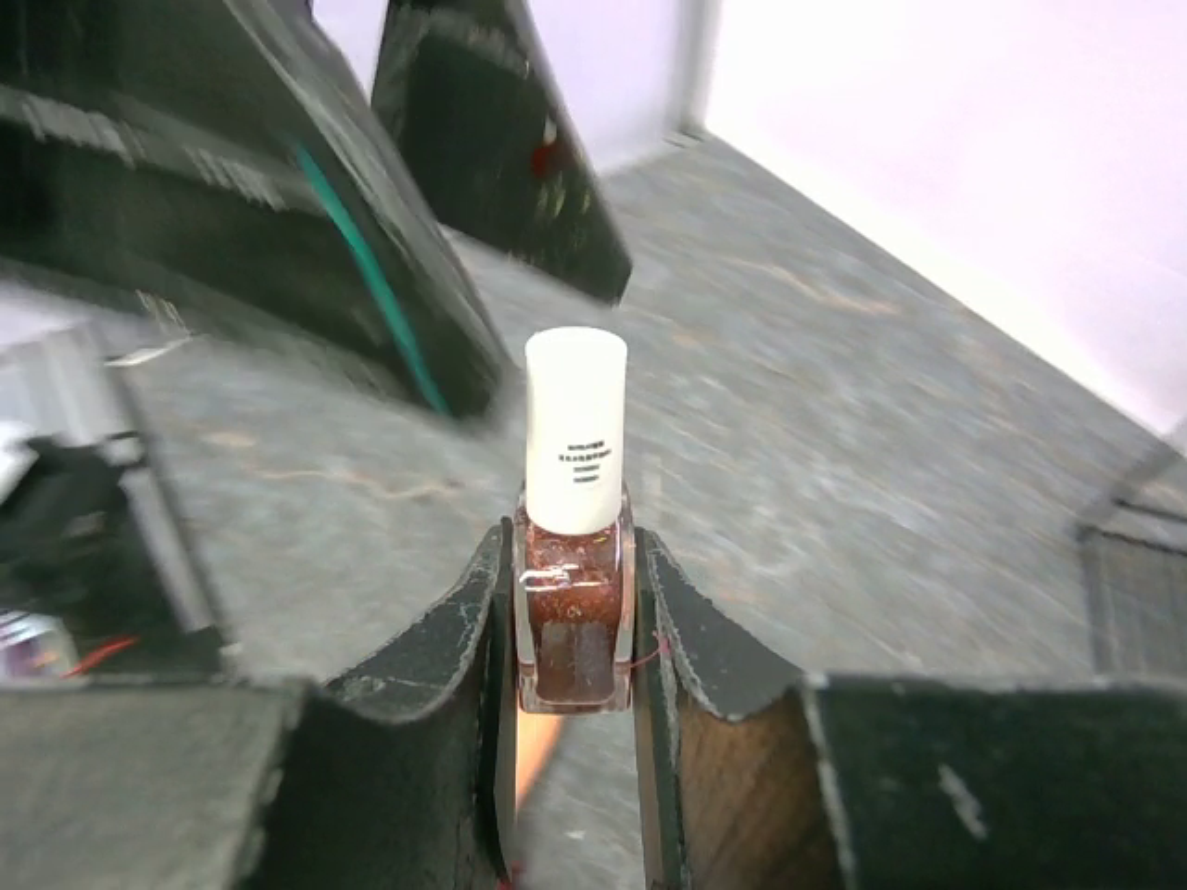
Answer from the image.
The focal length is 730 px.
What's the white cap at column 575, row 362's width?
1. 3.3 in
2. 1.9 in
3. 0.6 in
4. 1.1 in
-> 3. 0.6 in
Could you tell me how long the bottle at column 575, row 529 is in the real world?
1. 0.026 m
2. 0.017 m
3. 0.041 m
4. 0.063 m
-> 4. 0.063 m
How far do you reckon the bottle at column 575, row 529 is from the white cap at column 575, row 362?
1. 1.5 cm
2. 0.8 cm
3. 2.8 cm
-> 3. 2.8 cm
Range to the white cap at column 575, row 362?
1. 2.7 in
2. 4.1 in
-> 2. 4.1 in
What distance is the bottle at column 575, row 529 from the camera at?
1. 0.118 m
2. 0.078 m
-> 1. 0.118 m
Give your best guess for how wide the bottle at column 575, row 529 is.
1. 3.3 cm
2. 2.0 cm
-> 2. 2.0 cm
